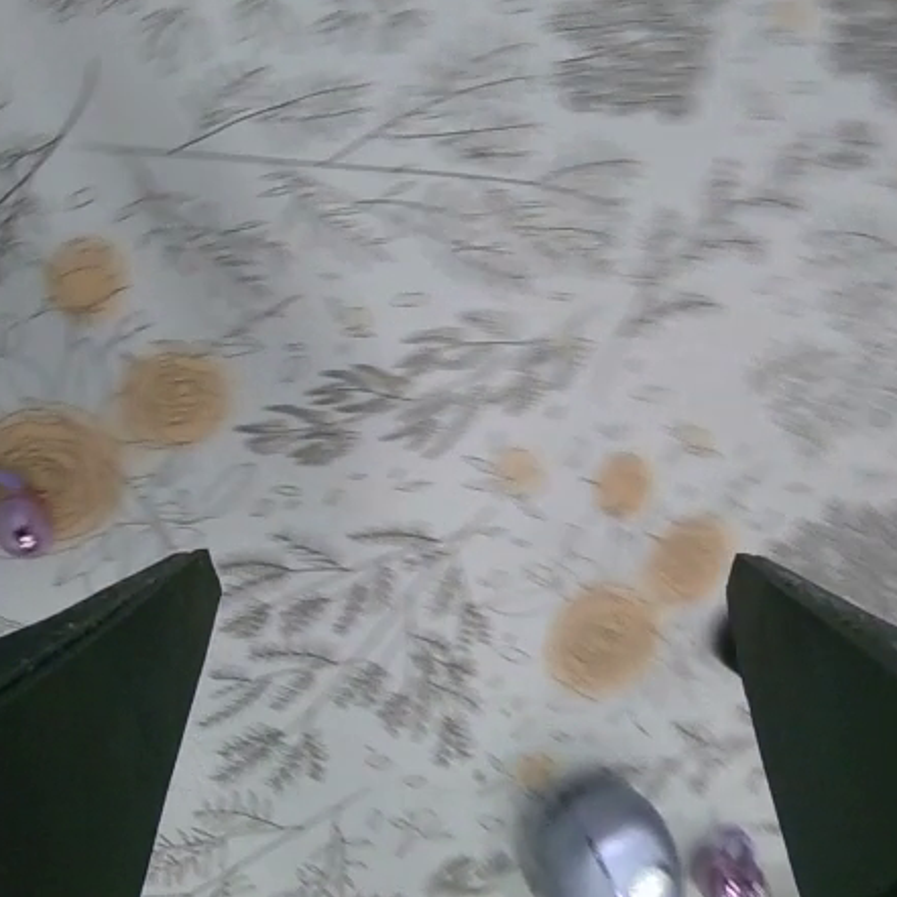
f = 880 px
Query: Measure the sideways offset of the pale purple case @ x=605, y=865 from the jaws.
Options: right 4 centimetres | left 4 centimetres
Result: right 4 centimetres
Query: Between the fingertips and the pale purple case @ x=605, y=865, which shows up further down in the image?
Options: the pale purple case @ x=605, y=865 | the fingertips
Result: the pale purple case @ x=605, y=865
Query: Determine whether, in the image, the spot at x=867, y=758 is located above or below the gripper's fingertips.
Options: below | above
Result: below
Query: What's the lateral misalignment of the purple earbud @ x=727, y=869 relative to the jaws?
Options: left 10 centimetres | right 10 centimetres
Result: right 10 centimetres
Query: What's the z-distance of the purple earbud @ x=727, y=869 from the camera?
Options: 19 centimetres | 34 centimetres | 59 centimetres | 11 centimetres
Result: 34 centimetres
